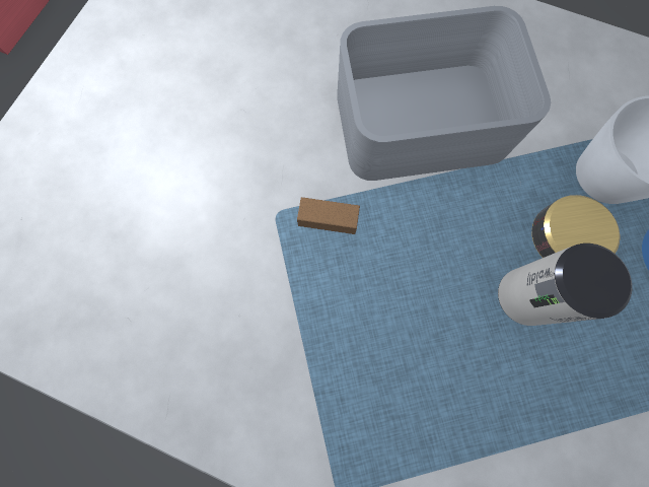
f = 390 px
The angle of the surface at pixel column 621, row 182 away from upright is 10 degrees.
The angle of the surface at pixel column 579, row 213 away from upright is 90 degrees.
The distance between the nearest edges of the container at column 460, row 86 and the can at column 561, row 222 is 8 centimetres.
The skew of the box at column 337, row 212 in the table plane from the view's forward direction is 82 degrees.
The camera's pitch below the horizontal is 75 degrees.
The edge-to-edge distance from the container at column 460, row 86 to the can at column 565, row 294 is 14 centimetres.
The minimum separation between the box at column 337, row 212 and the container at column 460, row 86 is 4 centimetres.
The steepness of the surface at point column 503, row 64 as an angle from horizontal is 90 degrees.
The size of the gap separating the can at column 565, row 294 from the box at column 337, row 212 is 18 centimetres.
